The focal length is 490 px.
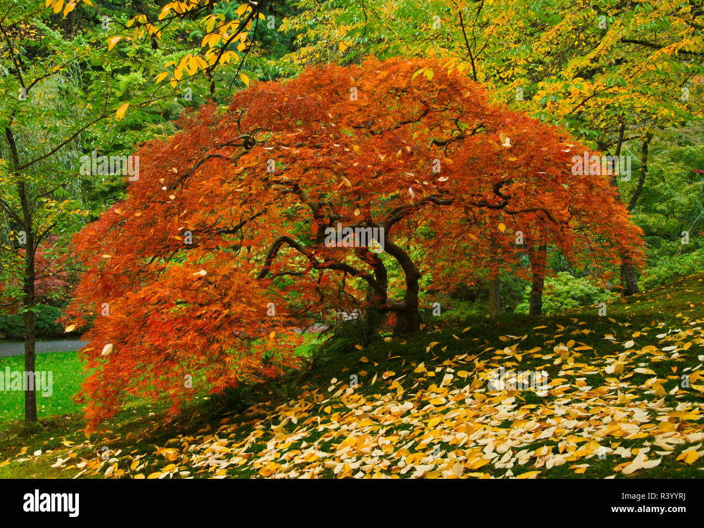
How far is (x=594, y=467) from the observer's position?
2432mm

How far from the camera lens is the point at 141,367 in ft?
13.8

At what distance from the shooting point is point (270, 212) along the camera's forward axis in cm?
498

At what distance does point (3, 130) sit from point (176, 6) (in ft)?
17.2

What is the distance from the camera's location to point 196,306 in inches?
169

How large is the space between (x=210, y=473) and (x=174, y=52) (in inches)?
409

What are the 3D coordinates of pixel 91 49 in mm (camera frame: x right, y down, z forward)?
(-3400, -2798, 6408)

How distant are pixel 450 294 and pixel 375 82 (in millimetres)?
6367

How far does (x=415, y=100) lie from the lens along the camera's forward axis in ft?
17.2

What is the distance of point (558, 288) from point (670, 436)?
716 cm

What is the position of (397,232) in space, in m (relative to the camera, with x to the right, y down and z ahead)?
(0.60, -0.41, 6.37)

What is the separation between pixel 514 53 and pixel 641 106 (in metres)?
1.90

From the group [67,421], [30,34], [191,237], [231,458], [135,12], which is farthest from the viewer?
[135,12]

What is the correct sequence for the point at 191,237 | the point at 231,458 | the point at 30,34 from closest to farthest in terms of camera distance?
the point at 231,458 → the point at 191,237 → the point at 30,34

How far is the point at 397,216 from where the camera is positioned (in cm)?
542

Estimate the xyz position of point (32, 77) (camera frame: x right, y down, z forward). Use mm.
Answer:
(-4290, -2508, 6580)

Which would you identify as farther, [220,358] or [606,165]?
[606,165]

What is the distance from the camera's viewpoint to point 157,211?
193 inches

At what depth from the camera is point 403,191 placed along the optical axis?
456 cm

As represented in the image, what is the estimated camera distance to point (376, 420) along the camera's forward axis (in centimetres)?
399

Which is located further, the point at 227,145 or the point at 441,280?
the point at 441,280

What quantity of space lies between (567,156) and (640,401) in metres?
2.49

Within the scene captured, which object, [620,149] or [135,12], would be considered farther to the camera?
[135,12]
